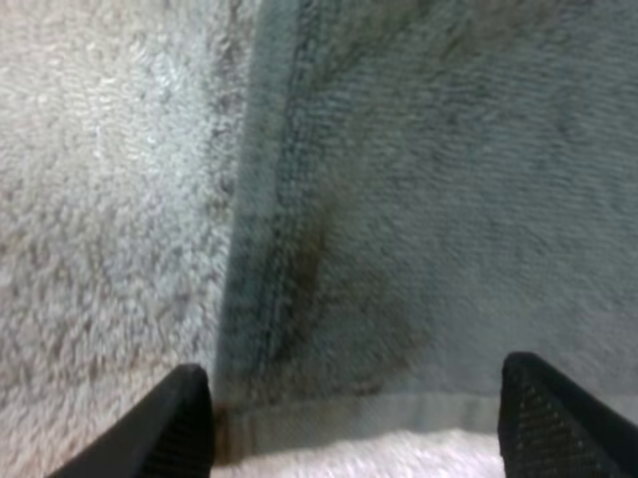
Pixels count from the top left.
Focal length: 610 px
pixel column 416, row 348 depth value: 156 millimeters
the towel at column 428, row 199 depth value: 149 millimeters
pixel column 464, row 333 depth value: 158 millimeters
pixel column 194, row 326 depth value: 132 millimeters
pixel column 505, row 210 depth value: 156 millimeters
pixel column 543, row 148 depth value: 152 millimeters
